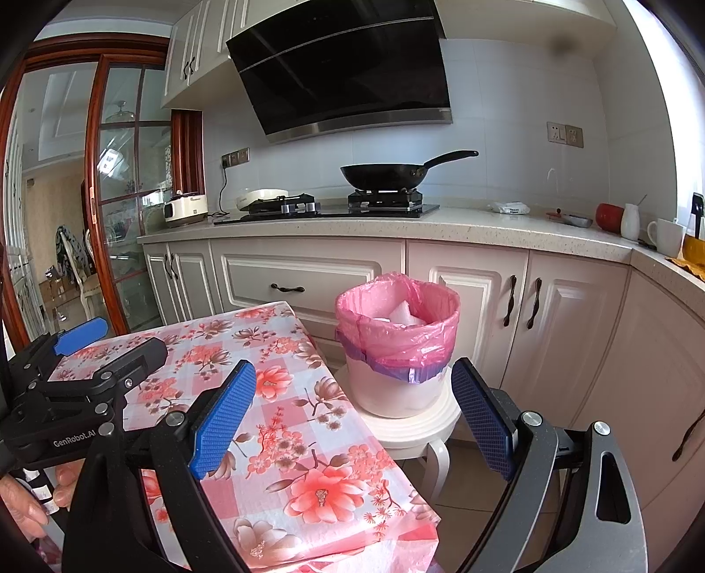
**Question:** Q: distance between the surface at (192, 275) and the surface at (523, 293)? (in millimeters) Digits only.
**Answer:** 1235

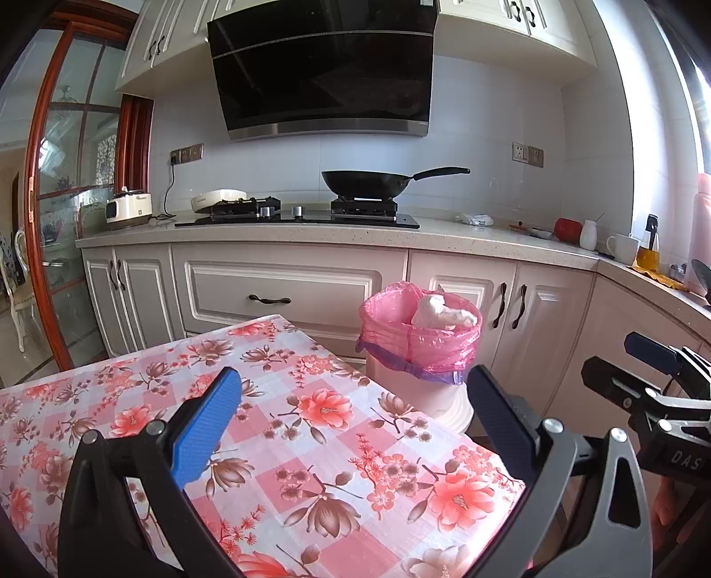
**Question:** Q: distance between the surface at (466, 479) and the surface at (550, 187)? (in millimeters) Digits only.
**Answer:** 1347

